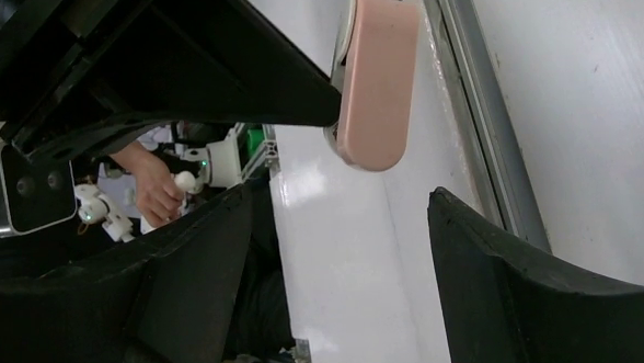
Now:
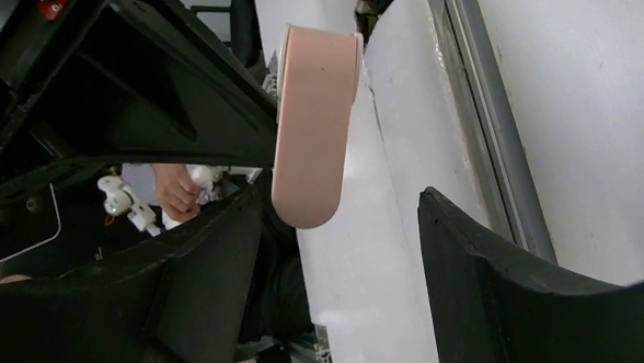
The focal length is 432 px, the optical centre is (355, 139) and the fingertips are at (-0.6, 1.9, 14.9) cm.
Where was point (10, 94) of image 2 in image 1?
[72, 47]
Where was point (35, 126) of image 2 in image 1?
[92, 84]
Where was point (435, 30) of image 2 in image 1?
[433, 39]
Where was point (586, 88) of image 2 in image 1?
[581, 89]
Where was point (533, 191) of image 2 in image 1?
[530, 193]
